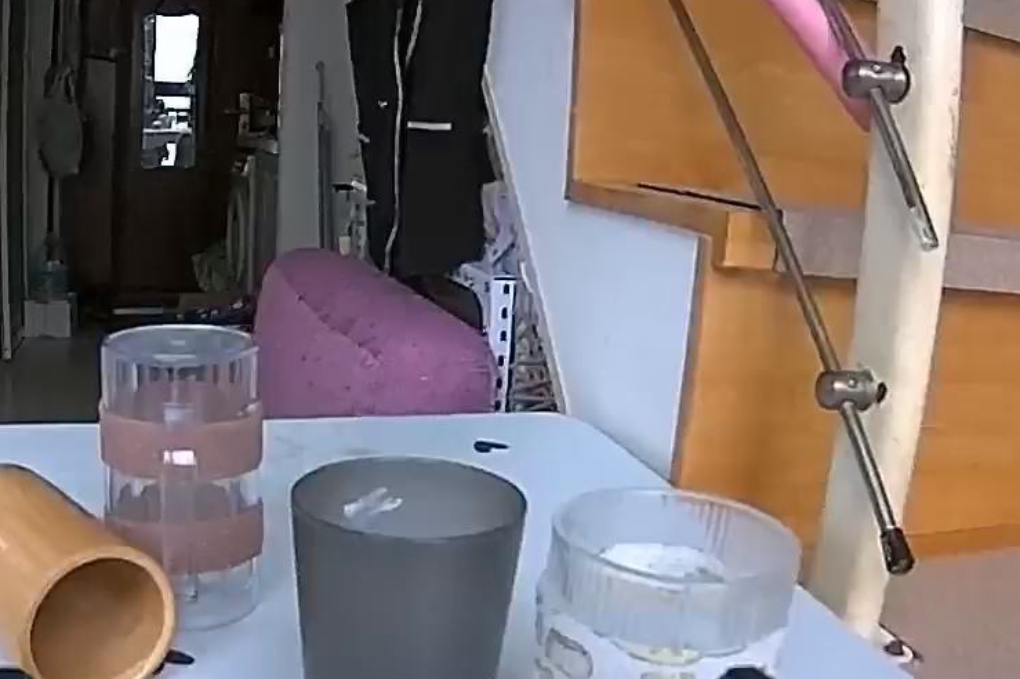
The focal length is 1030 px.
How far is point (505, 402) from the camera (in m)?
1.043
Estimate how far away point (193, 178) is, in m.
4.662
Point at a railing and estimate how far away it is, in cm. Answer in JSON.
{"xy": [901, 18], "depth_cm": 46.7}
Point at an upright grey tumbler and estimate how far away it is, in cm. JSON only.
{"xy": [405, 639], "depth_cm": 30.8}
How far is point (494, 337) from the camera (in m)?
1.064
